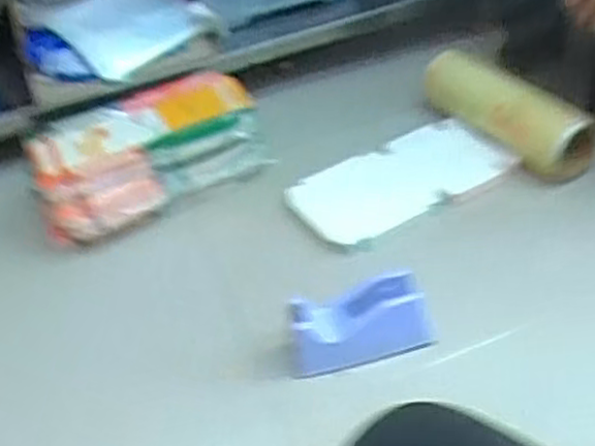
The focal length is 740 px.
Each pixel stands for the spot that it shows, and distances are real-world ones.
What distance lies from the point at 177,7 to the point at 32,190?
1.559ft

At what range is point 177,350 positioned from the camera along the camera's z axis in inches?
53.33

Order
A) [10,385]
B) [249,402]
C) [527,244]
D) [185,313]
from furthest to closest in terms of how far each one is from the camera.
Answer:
[185,313], [527,244], [10,385], [249,402]

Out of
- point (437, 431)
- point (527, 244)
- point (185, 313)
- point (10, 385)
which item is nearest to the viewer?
point (437, 431)

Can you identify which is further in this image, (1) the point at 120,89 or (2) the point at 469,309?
(1) the point at 120,89

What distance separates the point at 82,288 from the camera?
1.247 m

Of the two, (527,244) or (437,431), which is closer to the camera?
(437,431)

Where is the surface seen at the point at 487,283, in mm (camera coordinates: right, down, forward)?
(299, 95, 1146)

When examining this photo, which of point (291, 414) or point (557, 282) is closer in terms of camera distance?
point (291, 414)

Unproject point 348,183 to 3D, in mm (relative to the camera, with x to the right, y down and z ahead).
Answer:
(83, -64, 1199)

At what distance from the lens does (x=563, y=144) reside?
1.074m

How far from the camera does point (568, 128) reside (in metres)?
1.096

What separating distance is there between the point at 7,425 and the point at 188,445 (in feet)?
0.830

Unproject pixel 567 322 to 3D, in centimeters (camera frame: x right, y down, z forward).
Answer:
(44.8, 16.5, 119.6)

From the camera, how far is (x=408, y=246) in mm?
1064

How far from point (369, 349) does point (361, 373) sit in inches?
1.55

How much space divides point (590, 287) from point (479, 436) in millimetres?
753

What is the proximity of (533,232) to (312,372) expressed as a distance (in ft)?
1.504

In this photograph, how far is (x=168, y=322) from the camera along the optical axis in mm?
1331

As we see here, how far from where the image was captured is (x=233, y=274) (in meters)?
1.296

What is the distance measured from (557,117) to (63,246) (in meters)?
0.785

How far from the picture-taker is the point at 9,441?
85.7 cm

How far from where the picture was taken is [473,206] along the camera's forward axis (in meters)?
1.080
